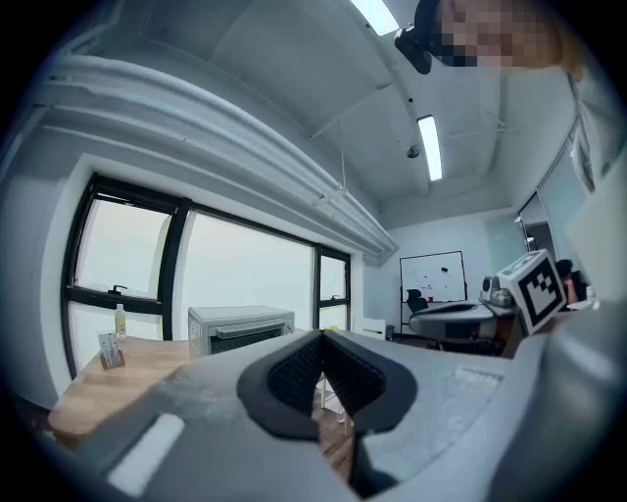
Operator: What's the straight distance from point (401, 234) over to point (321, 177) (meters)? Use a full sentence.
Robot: The straight-line distance between point (401, 234) and point (321, 177) is 2.50 m.
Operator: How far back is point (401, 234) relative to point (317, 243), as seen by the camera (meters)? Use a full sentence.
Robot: Behind point (317, 243), at a greater camera distance, sits point (401, 234), by 0.77 m.
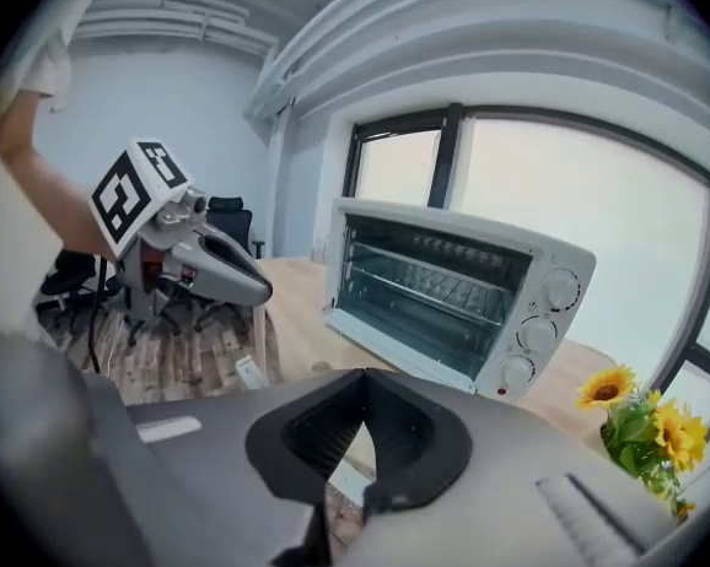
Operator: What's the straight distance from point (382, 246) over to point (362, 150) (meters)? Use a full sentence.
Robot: The straight-line distance between point (382, 246) and point (362, 150) is 1.53 m.
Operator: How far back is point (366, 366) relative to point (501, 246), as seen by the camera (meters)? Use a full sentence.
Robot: Behind point (501, 246), at a greater camera distance, sits point (366, 366), by 0.12 m.
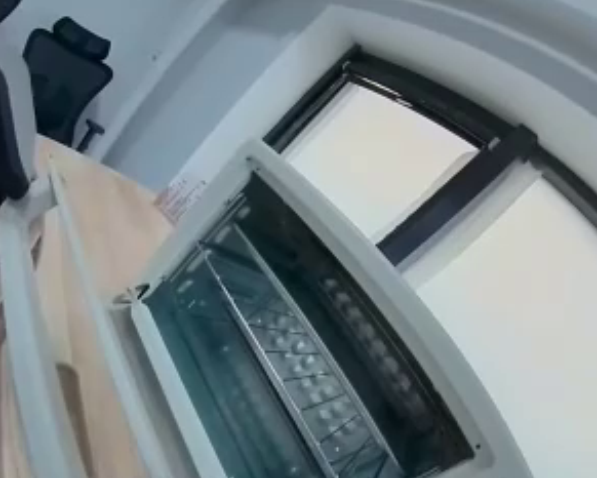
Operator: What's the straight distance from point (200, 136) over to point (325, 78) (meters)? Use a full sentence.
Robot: The straight-line distance between point (200, 136) and point (325, 78) is 0.69 m.
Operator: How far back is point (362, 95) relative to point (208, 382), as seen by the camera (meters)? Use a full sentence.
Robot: Behind point (208, 382), at a greater camera distance, sits point (362, 95), by 1.22 m.
